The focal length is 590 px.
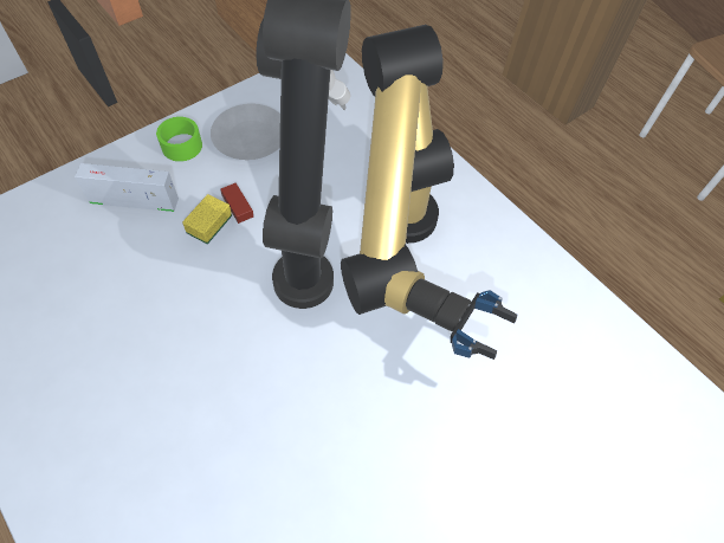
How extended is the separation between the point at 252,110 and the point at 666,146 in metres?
1.99

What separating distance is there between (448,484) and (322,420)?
0.24 m

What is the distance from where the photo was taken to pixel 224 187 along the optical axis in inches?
50.25

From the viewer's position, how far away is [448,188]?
133.2 cm

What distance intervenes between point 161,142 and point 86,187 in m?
0.19

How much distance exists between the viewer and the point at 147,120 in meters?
2.55

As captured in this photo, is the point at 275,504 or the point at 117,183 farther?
the point at 117,183

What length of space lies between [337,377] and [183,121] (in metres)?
0.70

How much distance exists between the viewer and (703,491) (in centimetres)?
101.0

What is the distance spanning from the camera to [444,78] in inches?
108.60

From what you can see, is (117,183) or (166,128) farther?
(166,128)

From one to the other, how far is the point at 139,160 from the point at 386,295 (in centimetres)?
70.0

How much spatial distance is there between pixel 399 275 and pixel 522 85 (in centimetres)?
202.2

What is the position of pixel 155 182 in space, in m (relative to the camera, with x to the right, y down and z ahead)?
(-0.418, -0.179, 1.196)

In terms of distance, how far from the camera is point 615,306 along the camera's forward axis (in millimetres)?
1191

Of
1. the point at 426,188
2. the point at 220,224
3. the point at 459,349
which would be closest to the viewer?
the point at 459,349

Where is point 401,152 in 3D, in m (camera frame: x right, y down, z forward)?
(0.068, -0.206, 1.018)

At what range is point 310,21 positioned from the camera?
0.77m

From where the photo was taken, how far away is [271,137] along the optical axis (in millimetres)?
1385

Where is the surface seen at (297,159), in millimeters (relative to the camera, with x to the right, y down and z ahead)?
(-98, -172, 903)

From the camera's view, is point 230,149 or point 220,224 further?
point 230,149

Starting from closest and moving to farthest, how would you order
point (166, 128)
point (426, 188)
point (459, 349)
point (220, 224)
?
point (459, 349) → point (426, 188) → point (220, 224) → point (166, 128)

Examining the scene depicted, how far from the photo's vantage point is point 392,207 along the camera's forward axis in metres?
1.02
